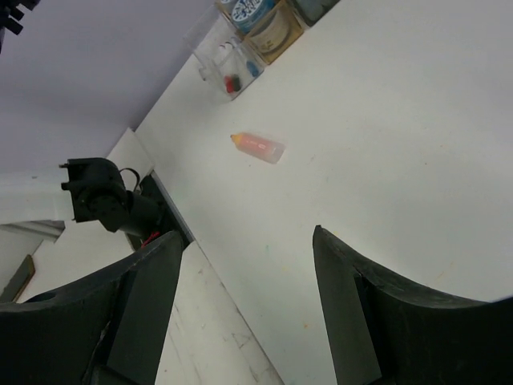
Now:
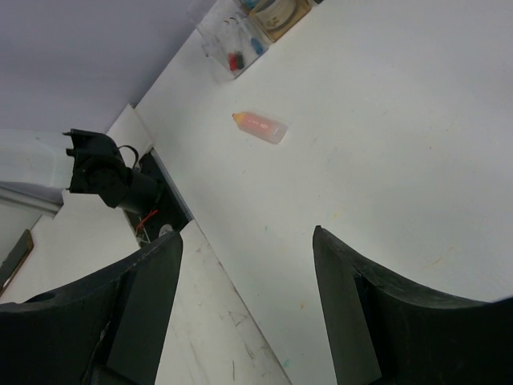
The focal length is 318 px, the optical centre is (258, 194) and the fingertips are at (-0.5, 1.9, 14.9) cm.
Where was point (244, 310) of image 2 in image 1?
[248, 332]
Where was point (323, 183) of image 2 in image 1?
[323, 200]
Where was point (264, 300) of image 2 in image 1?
[267, 321]
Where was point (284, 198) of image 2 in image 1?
[284, 216]
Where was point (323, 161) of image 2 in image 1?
[321, 179]
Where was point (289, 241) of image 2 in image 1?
[291, 260]
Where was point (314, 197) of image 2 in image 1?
[314, 215]
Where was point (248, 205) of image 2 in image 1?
[248, 225]
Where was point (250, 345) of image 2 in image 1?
[254, 367]
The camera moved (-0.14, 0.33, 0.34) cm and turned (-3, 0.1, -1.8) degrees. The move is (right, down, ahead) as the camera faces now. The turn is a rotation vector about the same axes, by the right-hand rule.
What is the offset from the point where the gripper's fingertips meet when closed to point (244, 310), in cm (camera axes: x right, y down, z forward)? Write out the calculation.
In image 1: (248, 332)
Lens distortion: small
With the camera's turn undone = (248, 332) rotated by (3, -0.1, 1.8) degrees = (244, 312)
Parallax in y = 312 - 310 = 2 px, too small to triangulate
Depth ≈ 35.4 cm
Right of the camera = (x - centre x) · depth / focal length = (244 - 258) · 35.4 / 318 = -1.6 cm
Down from the camera = (y - centre y) · depth / focal length = (310 - 194) · 35.4 / 318 = 12.9 cm
Offset = (right, down, depth) - fingertips = (-1.6, 12.9, 35.4) - (-0.5, 1.9, 14.9) = (-1.1, 11.0, 20.5) cm
Would closing now pinch that exact spot? no
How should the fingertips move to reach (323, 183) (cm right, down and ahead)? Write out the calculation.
In image 1: (323, 200)
Lens distortion: small
With the camera's turn undone = (323, 200) rotated by (3, -0.1, 1.8) degrees = (322, 185)
Parallax in y = 185 - 183 = 2 px, too small to triangulate
Depth ≈ 35.1 cm
Right of the camera ≈ 7.3 cm
Down from the camera ≈ -1.3 cm
Offset = (right, down, depth) - fingertips = (7.3, -1.3, 35.1) - (-0.5, 1.9, 14.9) = (7.8, -3.2, 20.2) cm
Would closing now pinch that exact spot? no
